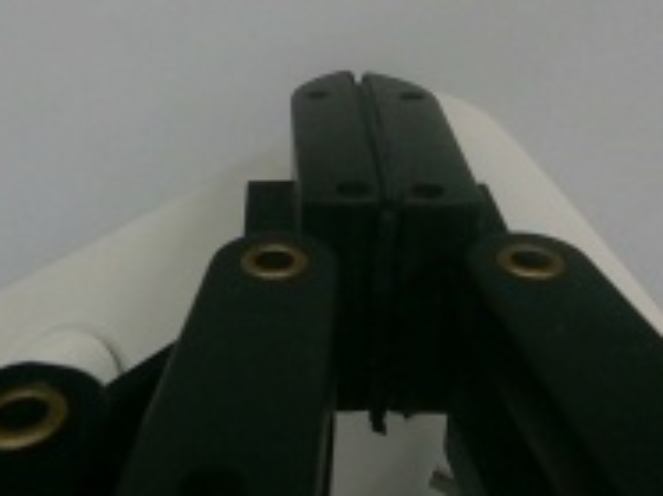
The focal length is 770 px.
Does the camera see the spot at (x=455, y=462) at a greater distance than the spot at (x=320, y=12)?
No

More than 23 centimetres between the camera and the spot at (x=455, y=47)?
No

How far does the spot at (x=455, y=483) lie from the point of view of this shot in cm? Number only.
9.0

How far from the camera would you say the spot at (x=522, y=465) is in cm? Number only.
6.7

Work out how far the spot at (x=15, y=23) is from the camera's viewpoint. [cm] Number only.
16.0

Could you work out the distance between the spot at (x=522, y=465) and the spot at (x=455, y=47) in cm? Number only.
11.5

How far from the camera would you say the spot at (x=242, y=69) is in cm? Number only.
15.8

